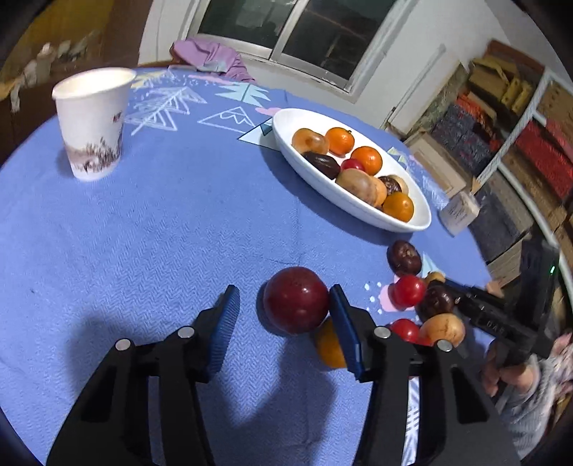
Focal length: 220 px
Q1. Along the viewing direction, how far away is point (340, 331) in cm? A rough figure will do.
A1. Roughly 9 cm from the viewpoint.

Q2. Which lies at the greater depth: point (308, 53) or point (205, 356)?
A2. That's point (308, 53).

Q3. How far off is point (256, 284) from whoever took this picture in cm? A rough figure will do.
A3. It's roughly 14 cm from the lens.

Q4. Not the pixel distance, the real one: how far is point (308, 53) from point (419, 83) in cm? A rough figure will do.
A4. They're about 77 cm apart.

